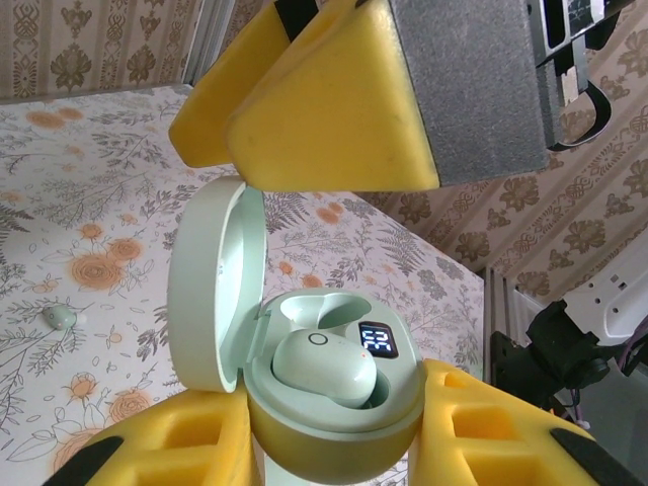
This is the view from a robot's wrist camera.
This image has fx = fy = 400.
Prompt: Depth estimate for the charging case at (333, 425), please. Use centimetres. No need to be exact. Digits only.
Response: 7

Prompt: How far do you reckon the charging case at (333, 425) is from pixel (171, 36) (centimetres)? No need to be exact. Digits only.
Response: 83

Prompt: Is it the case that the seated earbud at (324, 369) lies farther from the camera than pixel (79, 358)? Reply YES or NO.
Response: NO

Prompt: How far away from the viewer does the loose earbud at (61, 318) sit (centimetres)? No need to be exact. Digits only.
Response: 31

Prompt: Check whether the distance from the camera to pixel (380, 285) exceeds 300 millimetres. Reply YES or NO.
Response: YES

